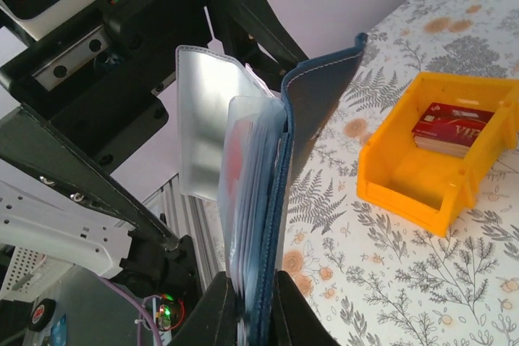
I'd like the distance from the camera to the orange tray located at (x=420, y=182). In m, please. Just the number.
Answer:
0.41
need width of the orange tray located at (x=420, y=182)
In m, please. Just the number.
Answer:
0.13
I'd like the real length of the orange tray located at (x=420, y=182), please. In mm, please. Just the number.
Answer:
184
